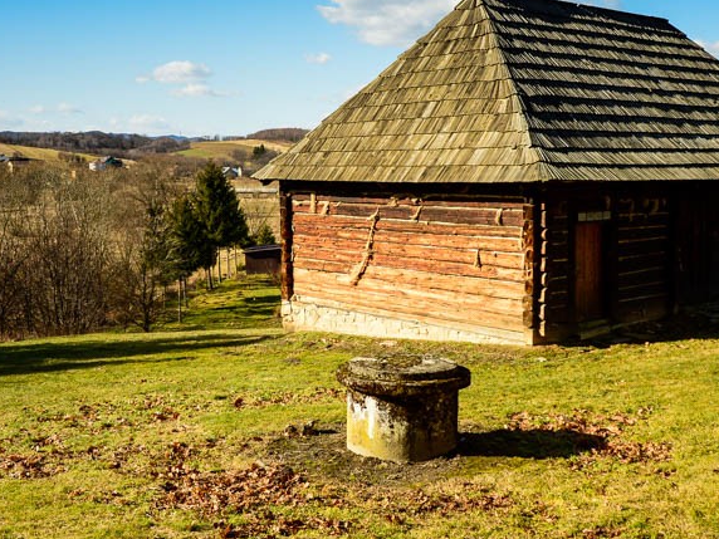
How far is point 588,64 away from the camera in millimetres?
15920

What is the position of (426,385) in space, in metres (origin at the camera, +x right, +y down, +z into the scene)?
(0.67, 1.15, 7.44)

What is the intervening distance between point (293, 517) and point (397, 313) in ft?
30.0

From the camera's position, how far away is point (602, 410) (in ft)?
31.0

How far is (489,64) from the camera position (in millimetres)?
14604

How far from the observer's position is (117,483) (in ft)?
25.8

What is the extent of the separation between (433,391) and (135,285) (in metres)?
32.8

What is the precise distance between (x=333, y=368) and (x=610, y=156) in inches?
248

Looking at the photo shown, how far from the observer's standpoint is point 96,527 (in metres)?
6.60

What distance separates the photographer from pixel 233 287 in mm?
51310

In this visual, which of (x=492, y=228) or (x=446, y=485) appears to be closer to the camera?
(x=446, y=485)

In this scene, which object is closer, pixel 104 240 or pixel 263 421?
pixel 263 421

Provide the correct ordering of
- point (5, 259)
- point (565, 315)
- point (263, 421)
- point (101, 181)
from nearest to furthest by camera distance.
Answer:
point (263, 421) < point (565, 315) < point (5, 259) < point (101, 181)

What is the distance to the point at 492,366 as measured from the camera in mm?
12257

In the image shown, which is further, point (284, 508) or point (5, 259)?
point (5, 259)

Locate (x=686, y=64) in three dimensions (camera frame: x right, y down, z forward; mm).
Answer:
(8197, -5131, 18205)

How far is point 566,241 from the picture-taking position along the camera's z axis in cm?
1314

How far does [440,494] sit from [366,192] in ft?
31.5

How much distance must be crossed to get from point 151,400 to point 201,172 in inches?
1640

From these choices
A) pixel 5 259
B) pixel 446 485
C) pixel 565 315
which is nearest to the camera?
pixel 446 485

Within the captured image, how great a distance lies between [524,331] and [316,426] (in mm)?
5149

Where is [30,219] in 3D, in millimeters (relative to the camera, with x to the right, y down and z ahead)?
(-16533, -2552, 38939)

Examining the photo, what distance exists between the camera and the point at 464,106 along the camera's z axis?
1435cm
